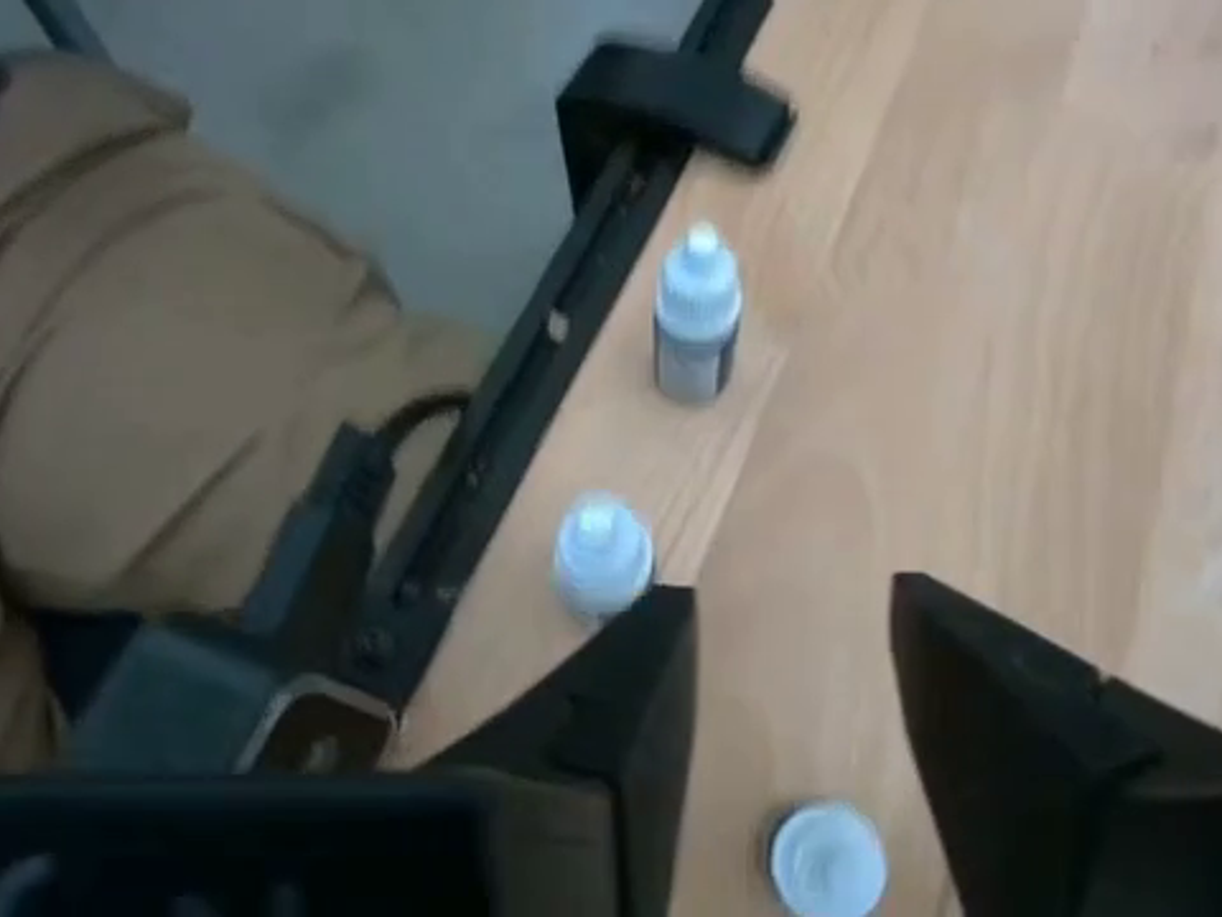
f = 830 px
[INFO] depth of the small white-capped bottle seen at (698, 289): 16 centimetres.
